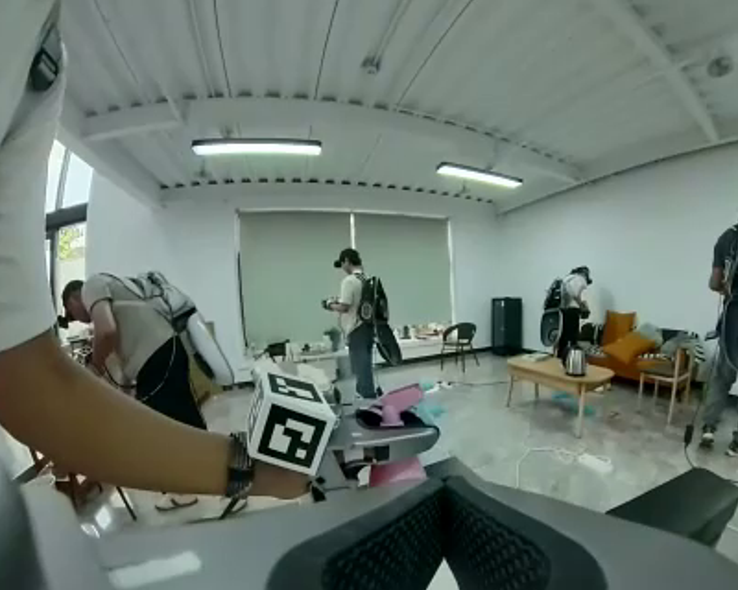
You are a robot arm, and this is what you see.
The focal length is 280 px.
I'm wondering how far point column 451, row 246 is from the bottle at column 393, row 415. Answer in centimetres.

475.1 centimetres.

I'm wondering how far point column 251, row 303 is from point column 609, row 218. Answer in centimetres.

515.5 centimetres.

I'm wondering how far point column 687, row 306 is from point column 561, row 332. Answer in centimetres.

153.4 centimetres.

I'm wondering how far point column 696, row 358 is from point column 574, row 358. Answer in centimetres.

173.9 centimetres.

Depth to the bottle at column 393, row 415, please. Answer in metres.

0.301 metres.

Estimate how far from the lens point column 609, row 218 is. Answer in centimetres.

278.8 centimetres.

